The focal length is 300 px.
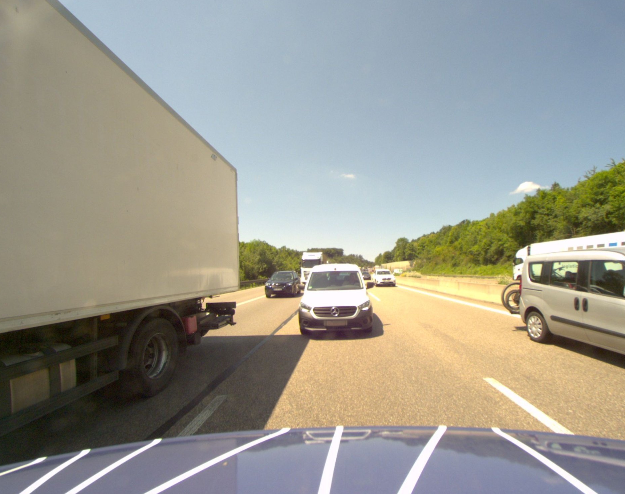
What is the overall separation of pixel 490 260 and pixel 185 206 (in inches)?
2948

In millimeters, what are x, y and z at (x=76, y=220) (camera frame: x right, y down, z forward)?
(-2148, -224, 3059)

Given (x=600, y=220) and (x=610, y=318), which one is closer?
(x=610, y=318)

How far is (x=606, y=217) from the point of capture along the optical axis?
3739cm

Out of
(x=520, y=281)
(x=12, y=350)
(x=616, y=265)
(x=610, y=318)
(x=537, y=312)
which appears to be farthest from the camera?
(x=520, y=281)

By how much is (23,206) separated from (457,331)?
830 centimetres

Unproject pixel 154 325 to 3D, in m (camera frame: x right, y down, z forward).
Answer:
(-2.25, 1.15, 4.54)

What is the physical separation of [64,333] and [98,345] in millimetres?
663

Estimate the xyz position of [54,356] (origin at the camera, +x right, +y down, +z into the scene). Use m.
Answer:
(-2.84, 1.24, 3.57)

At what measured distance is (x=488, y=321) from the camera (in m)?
8.87

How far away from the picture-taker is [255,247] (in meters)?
68.2

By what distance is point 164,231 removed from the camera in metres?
4.41

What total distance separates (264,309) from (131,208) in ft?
35.1

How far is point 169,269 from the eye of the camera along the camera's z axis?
440 centimetres

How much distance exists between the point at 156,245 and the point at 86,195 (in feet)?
3.69

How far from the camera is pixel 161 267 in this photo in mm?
4266

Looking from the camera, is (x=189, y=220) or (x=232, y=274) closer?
(x=189, y=220)

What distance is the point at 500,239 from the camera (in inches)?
2430

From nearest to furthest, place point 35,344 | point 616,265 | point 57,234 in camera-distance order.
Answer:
1. point 35,344
2. point 57,234
3. point 616,265

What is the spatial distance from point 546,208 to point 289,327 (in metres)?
60.3

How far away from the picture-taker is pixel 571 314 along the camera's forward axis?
4.55 meters

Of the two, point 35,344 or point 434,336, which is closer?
point 35,344

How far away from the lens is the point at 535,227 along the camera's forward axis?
5558 cm
